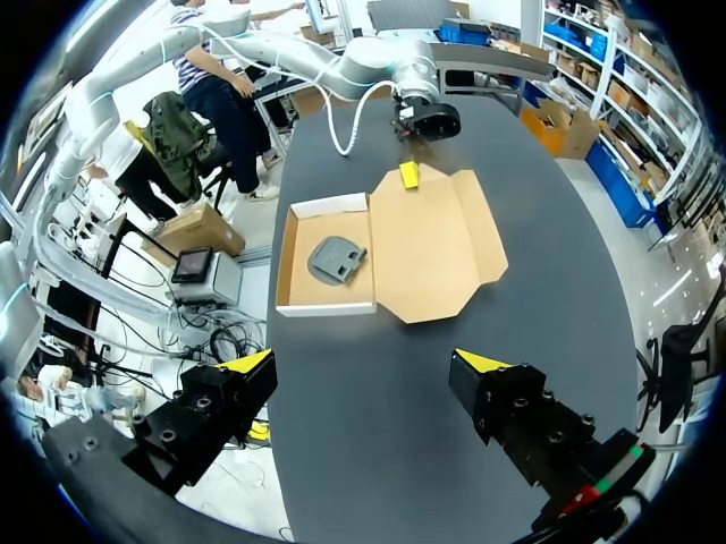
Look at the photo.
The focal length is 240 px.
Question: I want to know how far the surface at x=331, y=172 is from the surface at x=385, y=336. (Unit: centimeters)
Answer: Taking depth into account, the surface at x=331, y=172 and the surface at x=385, y=336 are 36.1 cm apart.

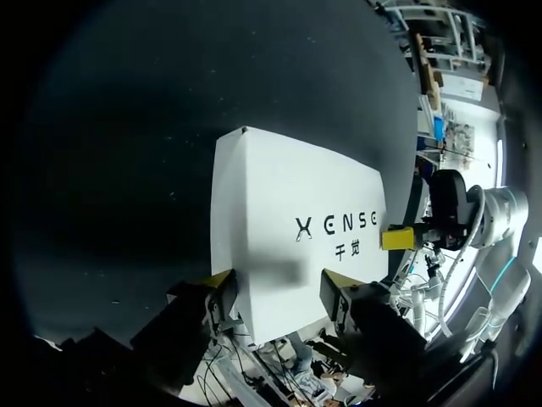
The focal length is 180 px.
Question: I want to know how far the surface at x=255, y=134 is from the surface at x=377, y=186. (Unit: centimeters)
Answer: Taking depth into account, the surface at x=255, y=134 and the surface at x=377, y=186 are 19.9 cm apart.

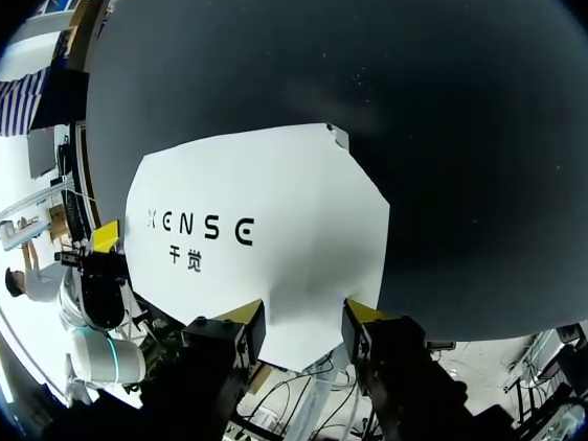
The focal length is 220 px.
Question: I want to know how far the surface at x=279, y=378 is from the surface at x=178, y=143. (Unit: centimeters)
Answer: Taking depth into account, the surface at x=279, y=378 and the surface at x=178, y=143 are 177.9 cm apart.

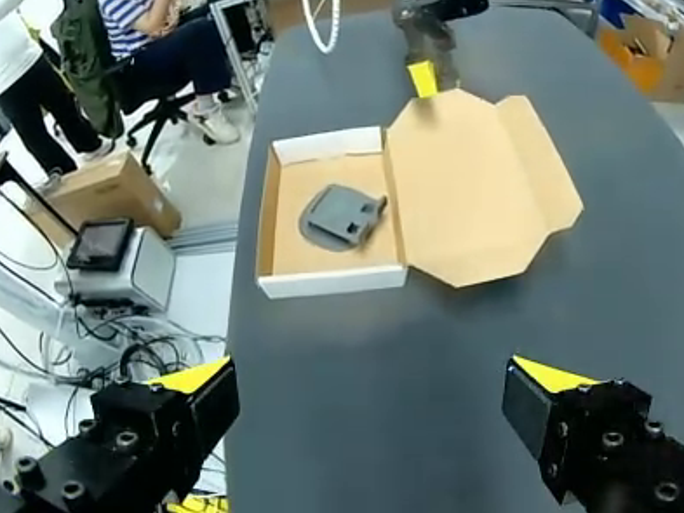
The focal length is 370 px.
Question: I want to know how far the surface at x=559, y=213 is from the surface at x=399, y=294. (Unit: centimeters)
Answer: Taking depth into account, the surface at x=559, y=213 and the surface at x=399, y=294 are 17.6 cm apart.

